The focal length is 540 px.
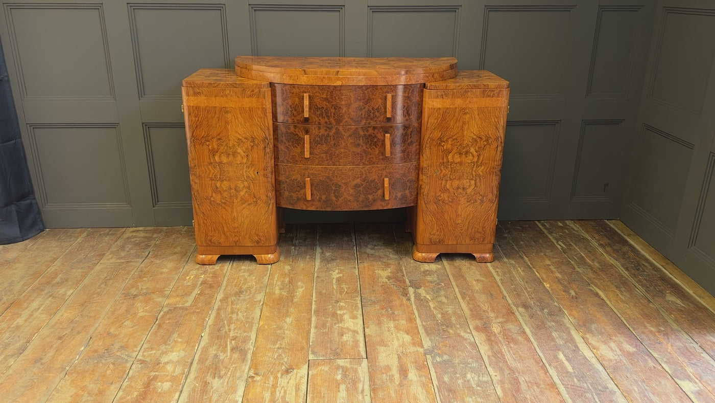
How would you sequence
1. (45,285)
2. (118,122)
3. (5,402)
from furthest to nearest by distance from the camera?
(118,122)
(45,285)
(5,402)

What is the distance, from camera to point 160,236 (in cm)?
275

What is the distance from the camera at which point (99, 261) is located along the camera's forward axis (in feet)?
8.13

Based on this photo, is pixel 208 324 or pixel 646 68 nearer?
pixel 208 324

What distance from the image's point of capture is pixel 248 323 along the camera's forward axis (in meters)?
2.00

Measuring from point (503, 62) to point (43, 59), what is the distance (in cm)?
222

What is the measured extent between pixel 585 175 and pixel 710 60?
0.83 meters

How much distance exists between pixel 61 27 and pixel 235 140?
3.49 feet

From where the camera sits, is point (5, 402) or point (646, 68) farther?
point (646, 68)

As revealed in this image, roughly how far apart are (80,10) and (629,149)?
111 inches

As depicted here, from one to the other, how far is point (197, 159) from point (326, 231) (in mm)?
804

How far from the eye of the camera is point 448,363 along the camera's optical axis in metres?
1.79

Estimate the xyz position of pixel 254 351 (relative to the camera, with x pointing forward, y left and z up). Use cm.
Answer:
(185, 35, -51)

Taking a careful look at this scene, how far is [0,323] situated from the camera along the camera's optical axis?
6.54 feet

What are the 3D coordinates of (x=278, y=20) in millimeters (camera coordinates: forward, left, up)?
(2586, 376, 863)

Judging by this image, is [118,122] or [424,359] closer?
[424,359]

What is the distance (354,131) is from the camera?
2.26 metres

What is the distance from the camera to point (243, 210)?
238 cm

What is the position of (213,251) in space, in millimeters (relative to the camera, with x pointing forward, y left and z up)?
(2447, 648, -225)

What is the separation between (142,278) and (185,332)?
0.50m

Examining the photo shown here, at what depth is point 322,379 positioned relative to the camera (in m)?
1.71

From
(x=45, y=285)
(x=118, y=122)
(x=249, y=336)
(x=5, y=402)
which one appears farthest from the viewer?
(x=118, y=122)

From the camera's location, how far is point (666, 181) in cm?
255
